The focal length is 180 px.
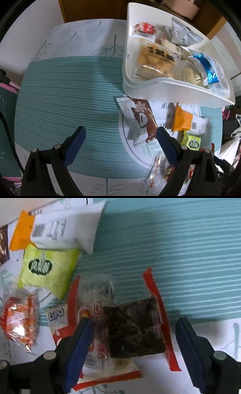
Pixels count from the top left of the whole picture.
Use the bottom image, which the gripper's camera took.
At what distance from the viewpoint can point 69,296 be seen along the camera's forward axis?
5.42 inches

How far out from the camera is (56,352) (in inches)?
3.36

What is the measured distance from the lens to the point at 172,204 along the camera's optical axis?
0.135 metres

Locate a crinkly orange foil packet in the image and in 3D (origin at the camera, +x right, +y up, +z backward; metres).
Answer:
(20, 322), at (-0.100, -0.028, -0.154)

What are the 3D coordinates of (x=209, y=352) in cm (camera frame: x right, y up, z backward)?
(4.5, -3.0, -7.9)

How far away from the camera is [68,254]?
0.153 meters

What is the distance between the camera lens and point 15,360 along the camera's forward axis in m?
0.191

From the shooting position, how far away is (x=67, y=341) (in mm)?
97

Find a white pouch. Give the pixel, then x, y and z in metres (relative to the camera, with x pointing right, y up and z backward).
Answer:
[69,229], at (-0.047, 0.059, -0.147)

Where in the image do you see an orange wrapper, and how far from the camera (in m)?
[21,232], 0.175 m

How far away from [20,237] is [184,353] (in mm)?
204

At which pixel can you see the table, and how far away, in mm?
(205, 227), 124 mm

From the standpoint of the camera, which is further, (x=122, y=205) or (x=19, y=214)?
(x=19, y=214)

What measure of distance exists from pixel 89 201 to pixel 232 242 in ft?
0.482

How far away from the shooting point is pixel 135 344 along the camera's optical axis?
0.114m

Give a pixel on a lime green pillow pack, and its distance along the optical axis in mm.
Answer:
(47, 270), 154 mm

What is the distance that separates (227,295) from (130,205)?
117mm

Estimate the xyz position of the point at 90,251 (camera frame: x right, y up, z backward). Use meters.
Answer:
(-0.027, 0.038, -0.147)

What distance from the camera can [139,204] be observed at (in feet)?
0.476

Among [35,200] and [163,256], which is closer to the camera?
[163,256]

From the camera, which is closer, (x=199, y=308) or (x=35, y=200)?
(x=199, y=308)

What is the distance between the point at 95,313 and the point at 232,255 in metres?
0.116
